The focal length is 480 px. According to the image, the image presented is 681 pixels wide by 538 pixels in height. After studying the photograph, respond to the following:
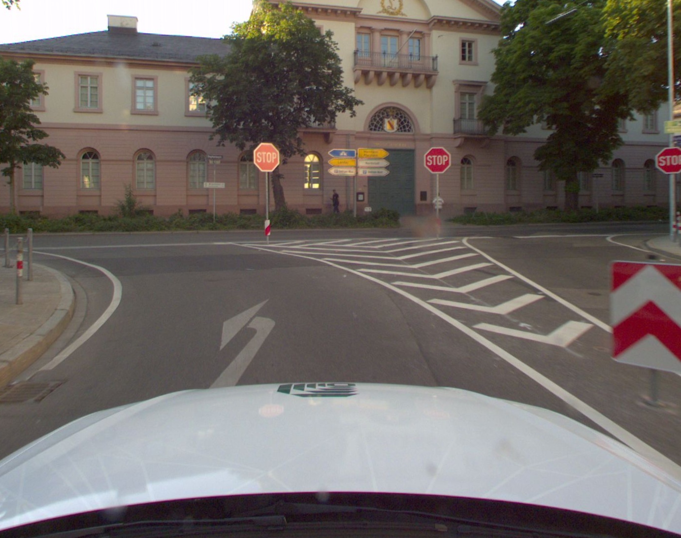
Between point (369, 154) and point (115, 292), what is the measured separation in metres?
19.2

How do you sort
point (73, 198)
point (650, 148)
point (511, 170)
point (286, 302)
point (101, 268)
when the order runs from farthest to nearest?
point (650, 148) → point (511, 170) → point (73, 198) → point (101, 268) → point (286, 302)

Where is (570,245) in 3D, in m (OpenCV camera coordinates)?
(7.18, -0.80, 15.53)

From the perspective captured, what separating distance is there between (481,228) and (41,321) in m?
20.3

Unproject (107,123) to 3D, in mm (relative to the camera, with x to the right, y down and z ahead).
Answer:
(-13492, -8251, 25895)

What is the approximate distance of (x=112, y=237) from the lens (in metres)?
17.6

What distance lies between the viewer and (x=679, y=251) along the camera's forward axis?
13.3 metres

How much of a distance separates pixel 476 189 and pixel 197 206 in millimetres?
18756

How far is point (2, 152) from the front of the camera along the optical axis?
2093cm

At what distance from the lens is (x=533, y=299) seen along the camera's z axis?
7.23 metres

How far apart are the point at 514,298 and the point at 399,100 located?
26272 mm

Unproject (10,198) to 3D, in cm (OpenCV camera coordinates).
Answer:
(-1837, -382, 2508)

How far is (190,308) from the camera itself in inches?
269

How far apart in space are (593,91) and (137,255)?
24.0 m

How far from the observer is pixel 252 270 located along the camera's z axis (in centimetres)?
993

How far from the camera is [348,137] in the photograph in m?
29.7

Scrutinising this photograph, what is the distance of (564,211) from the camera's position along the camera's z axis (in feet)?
105

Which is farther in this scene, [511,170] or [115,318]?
[511,170]

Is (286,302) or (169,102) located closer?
(286,302)

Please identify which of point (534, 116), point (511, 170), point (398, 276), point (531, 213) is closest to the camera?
point (398, 276)

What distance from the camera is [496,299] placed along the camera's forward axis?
7176mm

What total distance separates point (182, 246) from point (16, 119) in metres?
11.3

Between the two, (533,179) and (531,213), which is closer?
(531,213)
